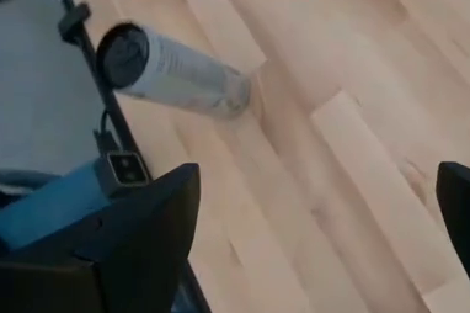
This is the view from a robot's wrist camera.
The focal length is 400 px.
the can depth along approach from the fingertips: 21.4 centimeters
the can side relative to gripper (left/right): left
